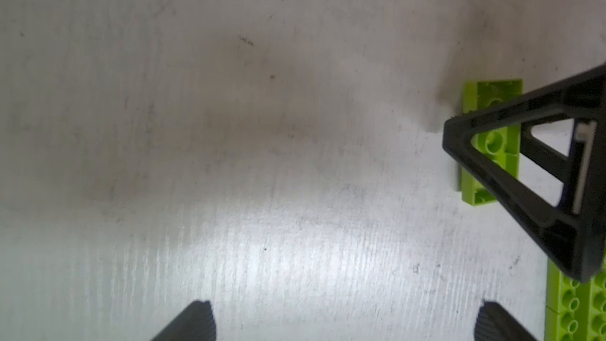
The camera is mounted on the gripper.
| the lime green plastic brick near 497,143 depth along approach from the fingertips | 8 cm. |
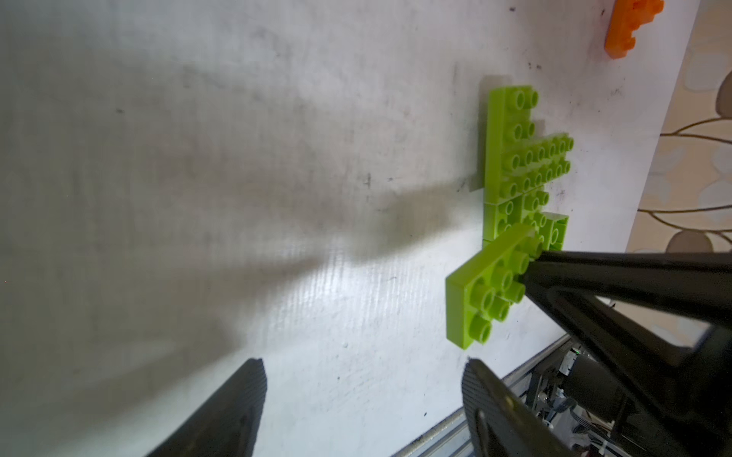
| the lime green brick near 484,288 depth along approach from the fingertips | 2 cm. |
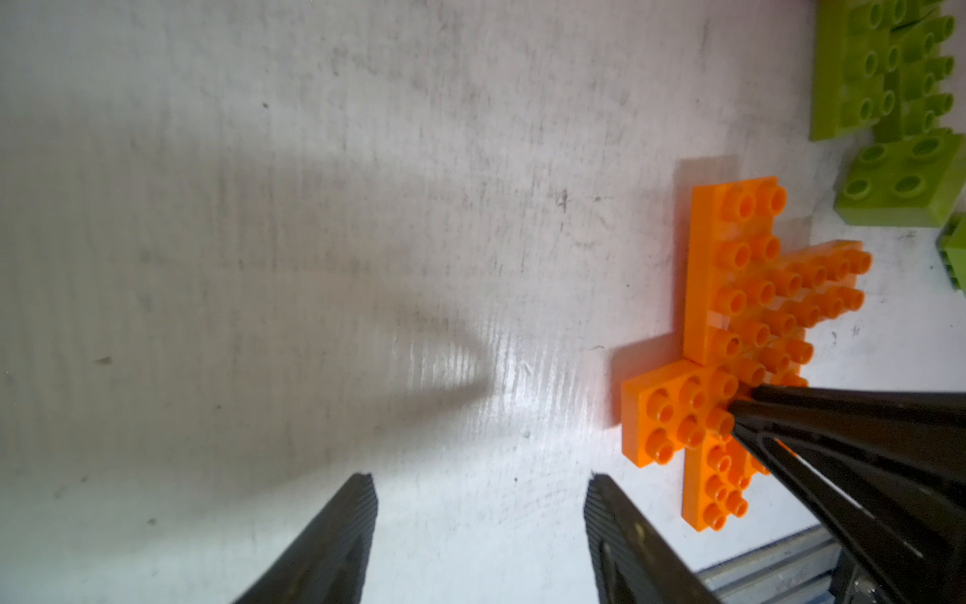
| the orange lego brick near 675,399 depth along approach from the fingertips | 4 cm. |
